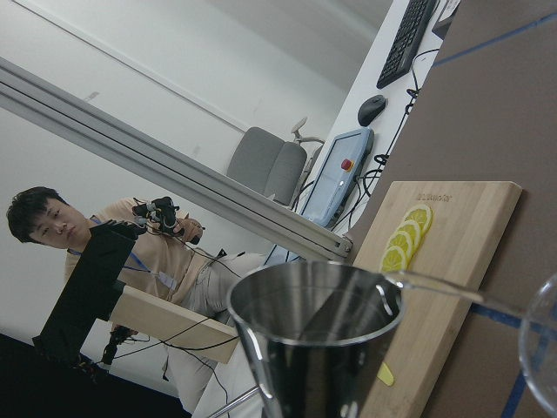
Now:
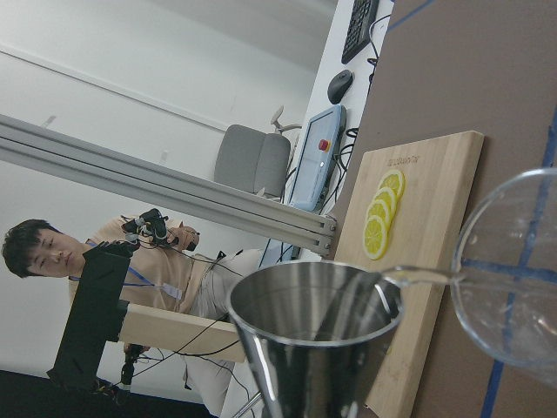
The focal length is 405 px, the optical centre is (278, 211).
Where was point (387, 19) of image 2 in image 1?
[433, 54]
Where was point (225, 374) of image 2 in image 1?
[206, 371]
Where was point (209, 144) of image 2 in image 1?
[227, 142]
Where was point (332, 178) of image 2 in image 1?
[349, 198]
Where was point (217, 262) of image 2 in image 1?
[217, 259]
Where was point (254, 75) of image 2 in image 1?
[283, 82]
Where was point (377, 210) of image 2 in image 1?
[399, 241]
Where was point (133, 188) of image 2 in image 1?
[162, 176]
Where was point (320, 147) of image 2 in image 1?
[343, 166]
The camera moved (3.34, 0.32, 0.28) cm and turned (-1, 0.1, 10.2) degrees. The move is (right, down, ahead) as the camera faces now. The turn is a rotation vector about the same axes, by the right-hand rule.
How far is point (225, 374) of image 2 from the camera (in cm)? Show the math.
In image 1: (206, 371)
Lens distortion: small
Corrected for the turn = (206, 371) rotated by (1, -0.1, -10.2) degrees = (234, 373)
Shift in x = 234 - 225 = 9 px, too small to triangulate
Depth by eye ≈ 148.7 cm
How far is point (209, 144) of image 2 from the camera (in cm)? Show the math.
In image 1: (227, 142)
Lens distortion: small
Corrected for the turn = (227, 142) rotated by (1, -0.1, -10.2) degrees = (214, 145)
Shift in x = 214 - 209 = 5 px, too small to triangulate
Depth by eye ≈ 260.0 cm
